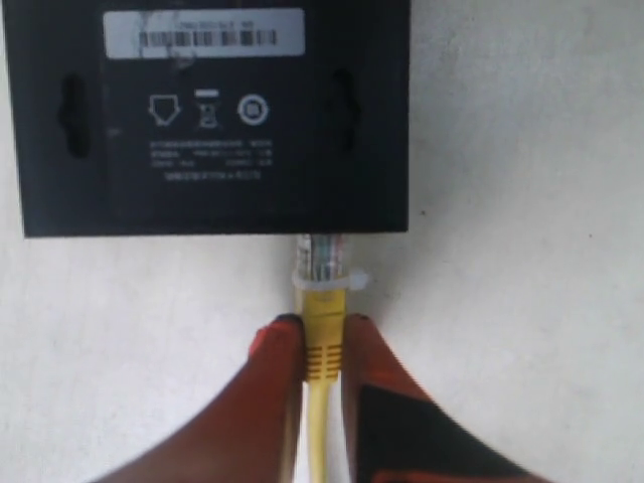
Q1. Could you estimate how far the spot at <277, 319> is from the camera? (Unit: centimetres)
A1. It's about 11.1 cm away.

Q2. Ranking the spot at <274, 431> and the spot at <216, 226> by distance from the camera, which comes out farther?
A2. The spot at <216, 226> lies farther out.

Q3. depth of the spot at <300, 39>
(Unit: centimetres)
A3. 8.7 cm, roughly.

